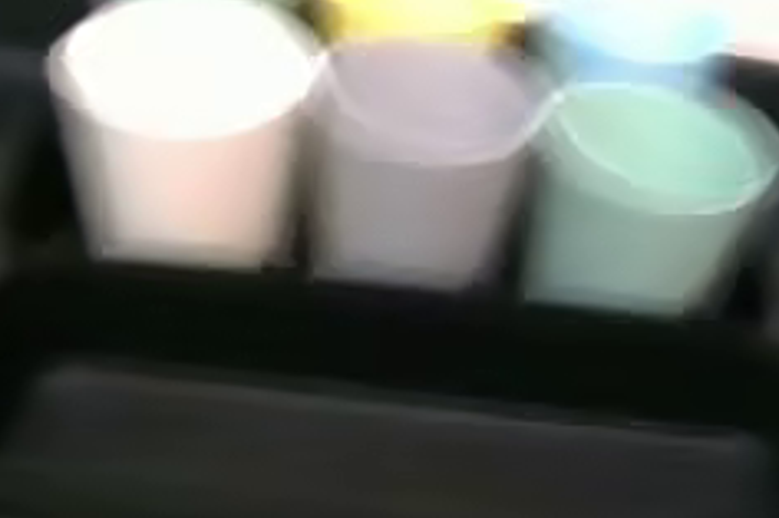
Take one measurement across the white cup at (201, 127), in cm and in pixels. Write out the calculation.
Real size ≈ 7.0 cm
Endpoints: (62, 113), (295, 138)
Size in pixels = √((295 - 62)² + (138 - 113)²) = 234 px
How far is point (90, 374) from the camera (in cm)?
35.1
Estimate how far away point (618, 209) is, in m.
0.343
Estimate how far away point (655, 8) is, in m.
0.443
